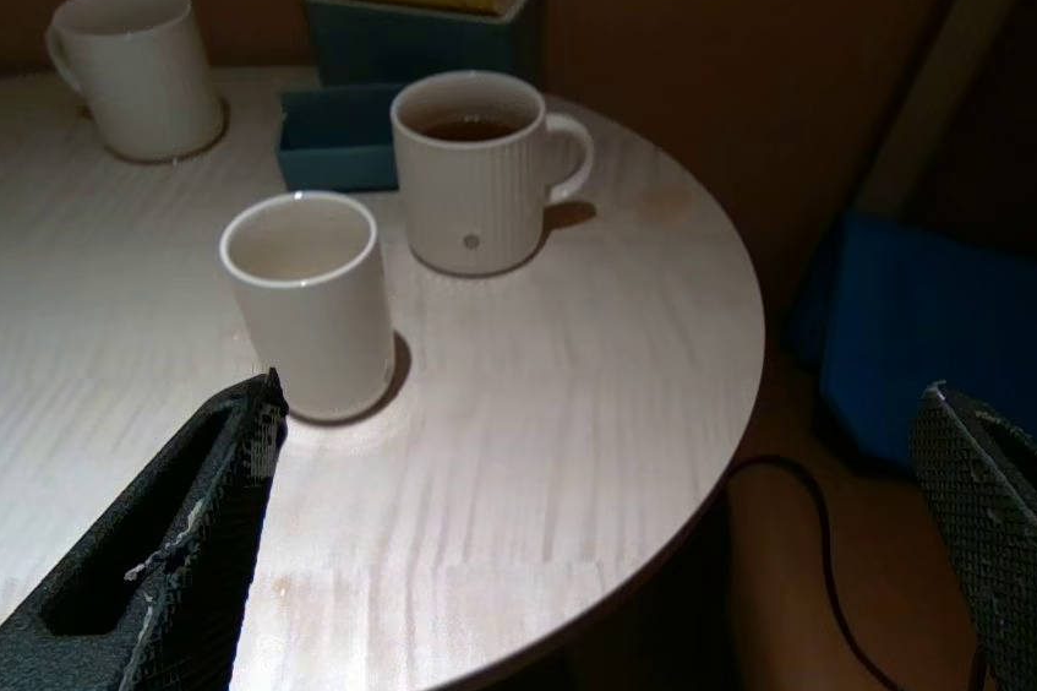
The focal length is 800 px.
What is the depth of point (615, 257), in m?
0.503
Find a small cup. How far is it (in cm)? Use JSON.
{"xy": [296, 245], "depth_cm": 40.1}
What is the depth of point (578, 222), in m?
0.526
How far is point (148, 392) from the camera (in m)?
0.428
